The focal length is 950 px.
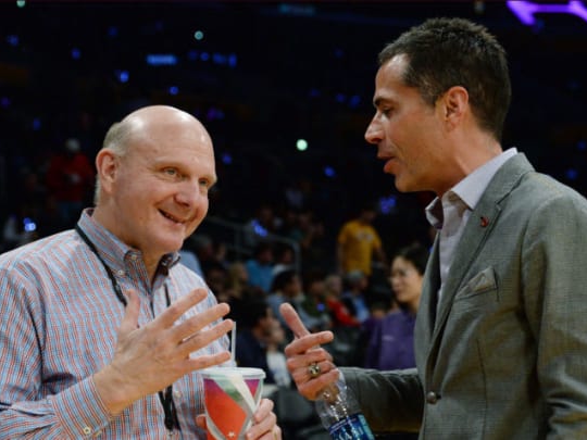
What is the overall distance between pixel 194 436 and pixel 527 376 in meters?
0.82

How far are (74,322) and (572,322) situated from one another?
113 cm

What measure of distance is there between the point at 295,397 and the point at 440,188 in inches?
137

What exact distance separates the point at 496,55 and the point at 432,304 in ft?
2.19

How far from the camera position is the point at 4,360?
6.93 feet

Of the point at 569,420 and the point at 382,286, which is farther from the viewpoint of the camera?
the point at 382,286

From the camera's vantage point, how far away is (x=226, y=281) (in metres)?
9.21

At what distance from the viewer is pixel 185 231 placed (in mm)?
2419

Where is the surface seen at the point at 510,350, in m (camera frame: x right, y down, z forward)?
(0.49, 0.30, 2.17)

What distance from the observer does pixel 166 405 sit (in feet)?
7.59

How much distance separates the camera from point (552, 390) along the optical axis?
2070 mm

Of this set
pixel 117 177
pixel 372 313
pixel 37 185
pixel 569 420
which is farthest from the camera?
pixel 37 185

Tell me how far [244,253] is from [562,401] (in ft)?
32.8

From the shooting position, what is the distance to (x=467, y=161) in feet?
8.01

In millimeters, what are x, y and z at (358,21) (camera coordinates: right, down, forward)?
(1497, -4602, 22064)

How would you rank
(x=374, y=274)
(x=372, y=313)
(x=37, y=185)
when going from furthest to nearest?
1. (x=374, y=274)
2. (x=37, y=185)
3. (x=372, y=313)

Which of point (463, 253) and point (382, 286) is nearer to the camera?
point (463, 253)

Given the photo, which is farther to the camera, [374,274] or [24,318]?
[374,274]

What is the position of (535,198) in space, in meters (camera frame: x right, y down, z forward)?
(0.56, -0.05, 2.22)

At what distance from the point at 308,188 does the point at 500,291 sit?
41.5 ft

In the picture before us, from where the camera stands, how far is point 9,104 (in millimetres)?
13902

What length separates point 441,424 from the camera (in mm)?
2250

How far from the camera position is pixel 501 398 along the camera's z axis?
2.17 metres
